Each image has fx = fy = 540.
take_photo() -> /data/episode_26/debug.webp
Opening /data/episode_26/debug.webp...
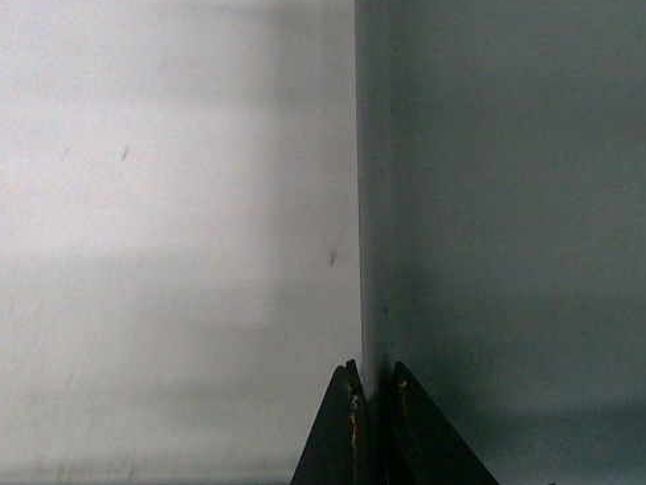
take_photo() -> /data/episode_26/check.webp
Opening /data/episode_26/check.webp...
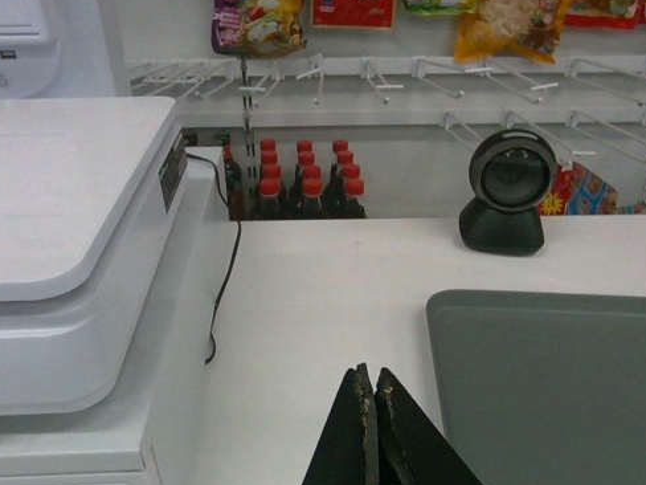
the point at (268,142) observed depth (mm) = 1033
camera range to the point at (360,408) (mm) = 85
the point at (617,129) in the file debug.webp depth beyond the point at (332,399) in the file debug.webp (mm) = 37
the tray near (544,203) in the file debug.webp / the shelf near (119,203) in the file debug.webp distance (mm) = 90
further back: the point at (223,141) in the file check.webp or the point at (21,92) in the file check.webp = point at (223,141) in the file check.webp
